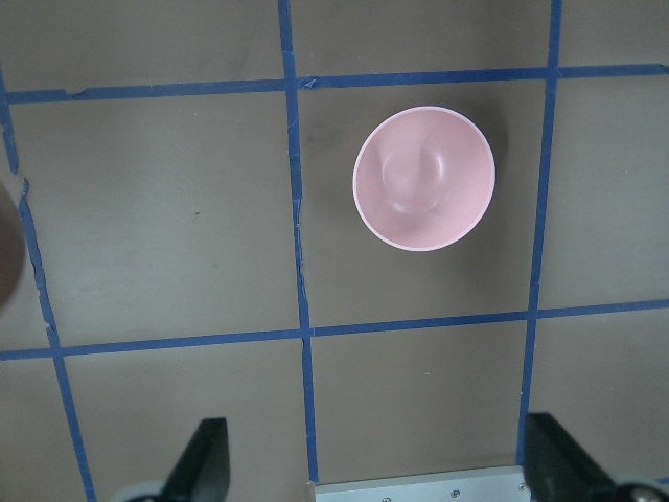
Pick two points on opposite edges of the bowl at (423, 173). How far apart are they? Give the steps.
True size ≈ 11.9 cm
Edge pixels: (371, 230), (476, 126)
Apparent size = √((476 − 371)² + (230 − 126)²) = 148 px
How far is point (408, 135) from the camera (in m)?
0.43
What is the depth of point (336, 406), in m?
0.52
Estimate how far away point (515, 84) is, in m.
0.44
